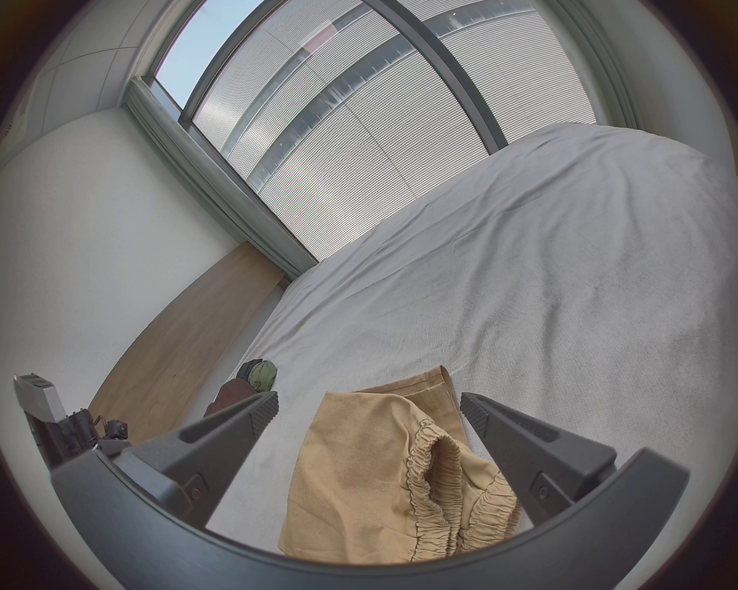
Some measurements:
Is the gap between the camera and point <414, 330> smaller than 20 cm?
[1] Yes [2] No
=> 2
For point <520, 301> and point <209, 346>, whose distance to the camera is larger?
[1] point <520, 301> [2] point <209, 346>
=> 2
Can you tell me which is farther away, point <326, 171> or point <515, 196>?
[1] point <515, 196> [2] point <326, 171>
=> 2
